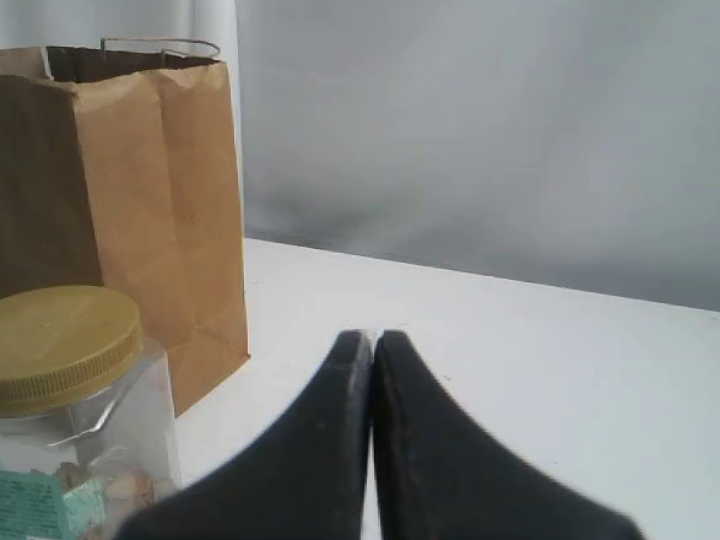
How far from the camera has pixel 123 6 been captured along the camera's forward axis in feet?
2.609

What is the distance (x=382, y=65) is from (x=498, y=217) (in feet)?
0.832

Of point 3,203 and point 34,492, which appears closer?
point 34,492

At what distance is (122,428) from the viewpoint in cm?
32.4

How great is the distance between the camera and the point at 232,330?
54.5 centimetres

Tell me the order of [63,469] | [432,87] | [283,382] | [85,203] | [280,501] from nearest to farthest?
[280,501] → [63,469] → [85,203] → [283,382] → [432,87]

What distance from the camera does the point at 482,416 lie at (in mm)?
504

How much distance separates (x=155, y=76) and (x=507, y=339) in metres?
0.405

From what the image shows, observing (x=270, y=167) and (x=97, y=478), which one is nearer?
(x=97, y=478)

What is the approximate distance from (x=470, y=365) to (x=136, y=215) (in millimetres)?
324

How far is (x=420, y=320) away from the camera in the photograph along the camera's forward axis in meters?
0.640

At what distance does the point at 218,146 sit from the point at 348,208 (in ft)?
1.439

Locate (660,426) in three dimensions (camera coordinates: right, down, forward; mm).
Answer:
(241, 125, 495)

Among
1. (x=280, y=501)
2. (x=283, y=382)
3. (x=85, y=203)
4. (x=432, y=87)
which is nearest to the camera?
(x=280, y=501)

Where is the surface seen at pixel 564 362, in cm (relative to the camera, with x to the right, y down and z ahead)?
(19.2, 8.6, 57.4)

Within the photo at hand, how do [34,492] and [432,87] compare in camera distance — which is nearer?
[34,492]

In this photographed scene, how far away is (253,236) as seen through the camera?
0.970 metres

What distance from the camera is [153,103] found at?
398 millimetres

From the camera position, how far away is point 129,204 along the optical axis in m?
0.410

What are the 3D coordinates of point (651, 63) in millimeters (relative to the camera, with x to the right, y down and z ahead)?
(321, -227, 657)

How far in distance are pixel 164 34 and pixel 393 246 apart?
0.426 meters

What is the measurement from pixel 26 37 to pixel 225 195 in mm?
598

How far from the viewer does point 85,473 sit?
0.988 feet
